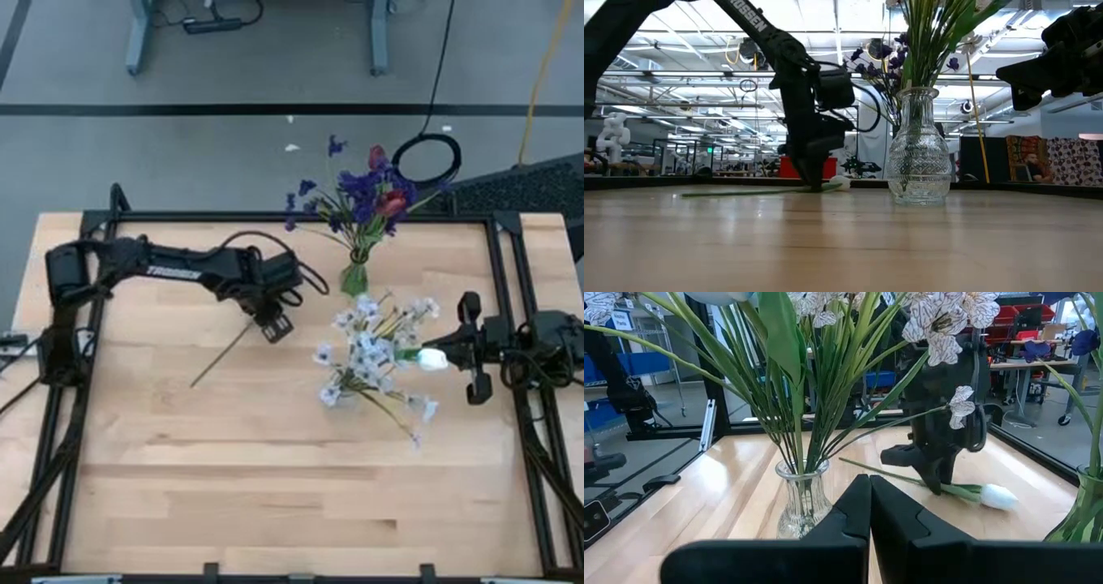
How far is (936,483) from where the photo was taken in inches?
16.02

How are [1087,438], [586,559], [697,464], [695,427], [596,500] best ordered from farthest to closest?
[1087,438] → [695,427] → [697,464] → [596,500] → [586,559]

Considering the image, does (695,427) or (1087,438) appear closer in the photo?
(695,427)

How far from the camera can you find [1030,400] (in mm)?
3603

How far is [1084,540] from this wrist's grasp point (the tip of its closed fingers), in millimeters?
242

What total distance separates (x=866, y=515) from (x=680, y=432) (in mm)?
836

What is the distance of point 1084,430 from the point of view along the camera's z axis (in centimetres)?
277.7

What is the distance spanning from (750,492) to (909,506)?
16.88 inches

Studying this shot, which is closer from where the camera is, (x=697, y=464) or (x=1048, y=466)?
(x=1048, y=466)

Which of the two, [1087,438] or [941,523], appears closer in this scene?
[941,523]

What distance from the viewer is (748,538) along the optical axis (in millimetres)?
349

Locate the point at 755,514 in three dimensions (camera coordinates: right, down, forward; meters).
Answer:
(-0.135, 0.116, 0.396)

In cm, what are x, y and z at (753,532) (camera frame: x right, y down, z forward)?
(-12.6, 13.0, 35.9)

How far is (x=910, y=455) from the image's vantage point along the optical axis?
0.36 metres

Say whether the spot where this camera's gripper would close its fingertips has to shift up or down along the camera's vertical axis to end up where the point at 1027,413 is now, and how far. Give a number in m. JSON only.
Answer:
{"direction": "up", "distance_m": 0.352}

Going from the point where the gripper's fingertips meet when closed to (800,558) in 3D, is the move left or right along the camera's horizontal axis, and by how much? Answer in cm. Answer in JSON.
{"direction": "left", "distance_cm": 1.6}

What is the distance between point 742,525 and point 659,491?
220 millimetres

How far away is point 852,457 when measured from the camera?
573 millimetres

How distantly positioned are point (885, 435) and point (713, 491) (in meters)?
0.43

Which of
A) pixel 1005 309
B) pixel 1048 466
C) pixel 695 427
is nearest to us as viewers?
pixel 1048 466

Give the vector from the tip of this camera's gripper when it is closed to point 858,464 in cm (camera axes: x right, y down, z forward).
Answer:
(1.9, 3.4, 42.3)

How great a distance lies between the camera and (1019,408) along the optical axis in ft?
11.01

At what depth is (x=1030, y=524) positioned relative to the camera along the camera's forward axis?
1.123ft

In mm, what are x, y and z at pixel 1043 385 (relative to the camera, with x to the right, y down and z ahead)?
(2680, -722, 3472)

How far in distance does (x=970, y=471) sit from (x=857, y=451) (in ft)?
0.78

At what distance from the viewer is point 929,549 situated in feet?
0.17

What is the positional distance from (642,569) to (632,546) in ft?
0.18
